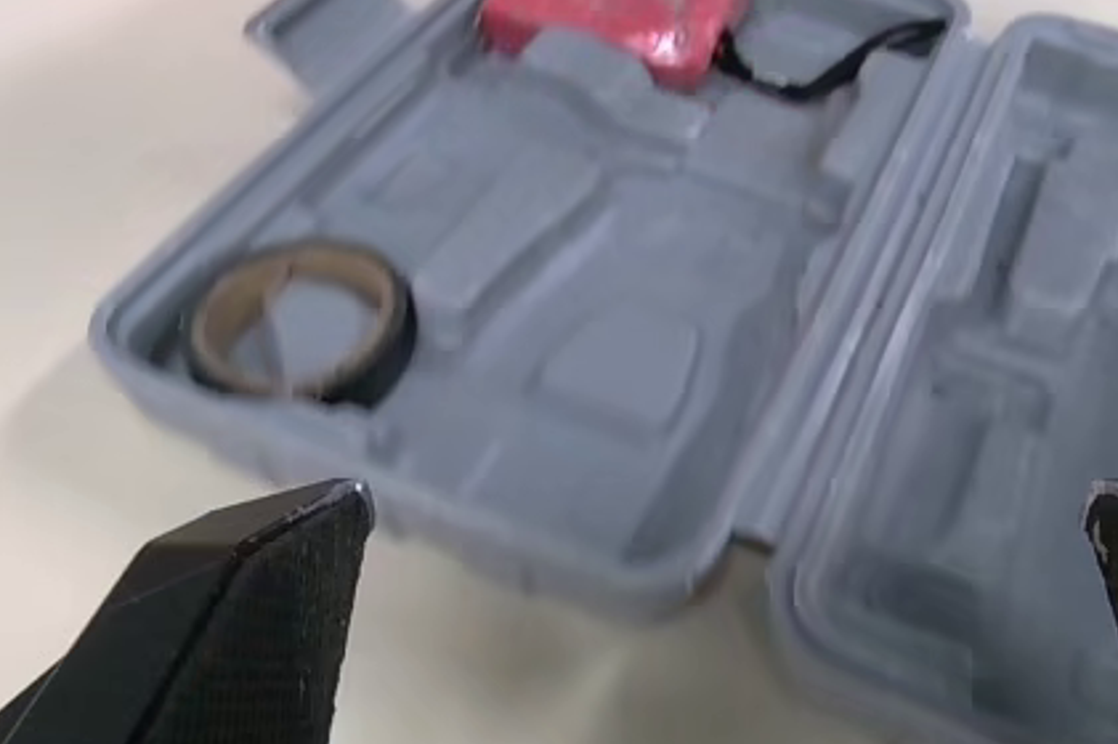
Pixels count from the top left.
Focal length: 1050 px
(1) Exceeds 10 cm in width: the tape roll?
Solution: No
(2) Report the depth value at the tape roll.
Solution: The tape roll sits about 20.7 cm away.
